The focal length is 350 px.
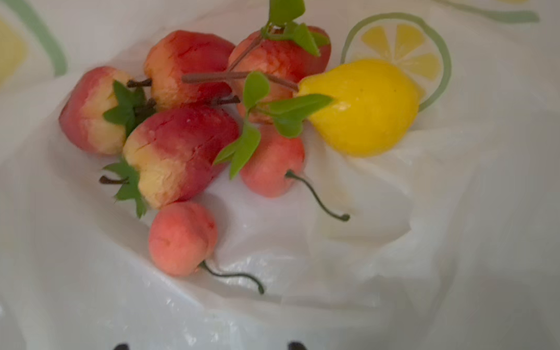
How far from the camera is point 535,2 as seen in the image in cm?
28.5

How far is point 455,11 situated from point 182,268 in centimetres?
25.4

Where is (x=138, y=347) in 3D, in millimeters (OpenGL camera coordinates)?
(-80, -92, -189)

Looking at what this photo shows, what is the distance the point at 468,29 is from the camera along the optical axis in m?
0.28

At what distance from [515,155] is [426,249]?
78mm

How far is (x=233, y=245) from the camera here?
21.2cm

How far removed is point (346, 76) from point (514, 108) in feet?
0.36

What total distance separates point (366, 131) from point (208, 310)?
13.1 centimetres

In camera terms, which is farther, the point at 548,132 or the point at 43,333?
the point at 548,132

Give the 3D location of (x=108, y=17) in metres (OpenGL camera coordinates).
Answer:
(-0.149, 0.128, -0.277)

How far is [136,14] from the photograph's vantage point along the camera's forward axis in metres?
0.28

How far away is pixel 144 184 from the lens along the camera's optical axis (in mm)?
197

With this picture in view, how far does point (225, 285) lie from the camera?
20.3cm

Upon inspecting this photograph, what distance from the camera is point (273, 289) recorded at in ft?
0.67

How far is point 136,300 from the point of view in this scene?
197 millimetres

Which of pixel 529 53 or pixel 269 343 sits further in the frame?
pixel 529 53

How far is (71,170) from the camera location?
8.83 inches

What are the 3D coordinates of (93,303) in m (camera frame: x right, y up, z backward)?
(-0.112, -0.073, -0.195)

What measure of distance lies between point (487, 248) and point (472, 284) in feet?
0.07

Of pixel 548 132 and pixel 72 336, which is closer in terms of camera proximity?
pixel 72 336

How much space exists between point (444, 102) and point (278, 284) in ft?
0.50
